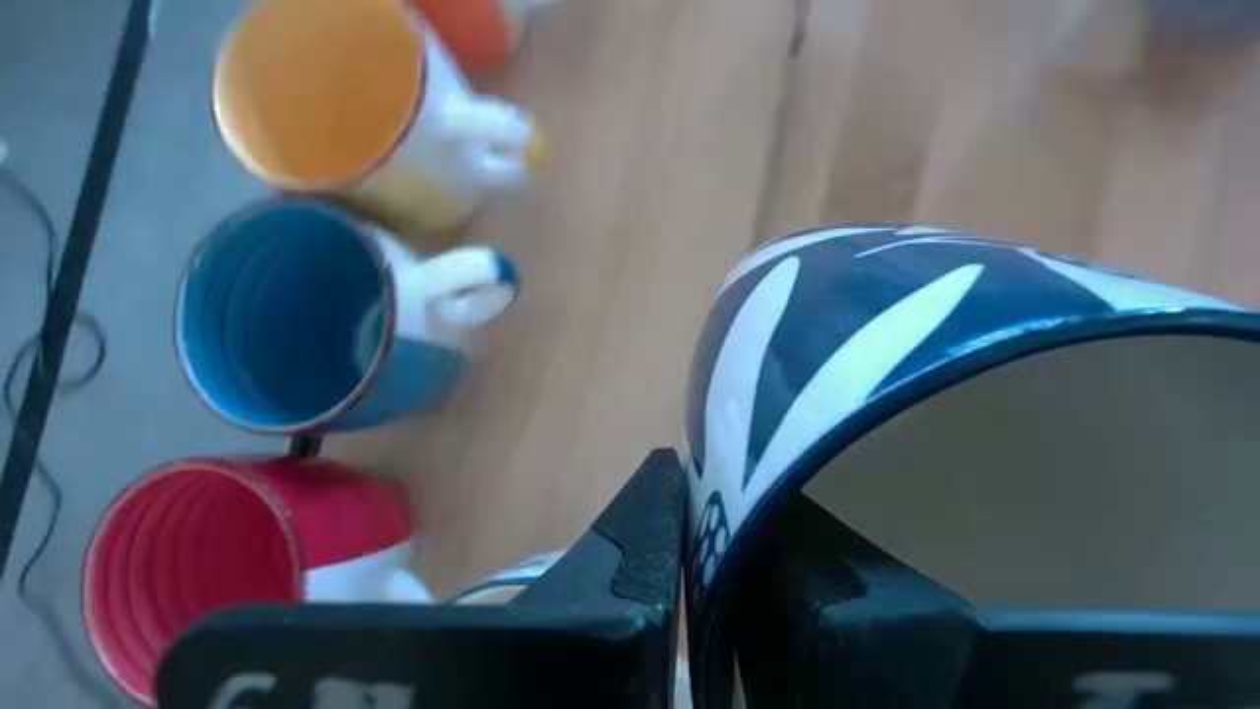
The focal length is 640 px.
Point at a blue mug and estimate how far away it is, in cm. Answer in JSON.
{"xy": [325, 322], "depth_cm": 28.1}
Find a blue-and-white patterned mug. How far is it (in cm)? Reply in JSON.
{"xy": [938, 331], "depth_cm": 7.0}
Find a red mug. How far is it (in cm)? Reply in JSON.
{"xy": [229, 530], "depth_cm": 26.4}
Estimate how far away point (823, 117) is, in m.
0.35
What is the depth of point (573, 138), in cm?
32.7
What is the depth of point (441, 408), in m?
0.32
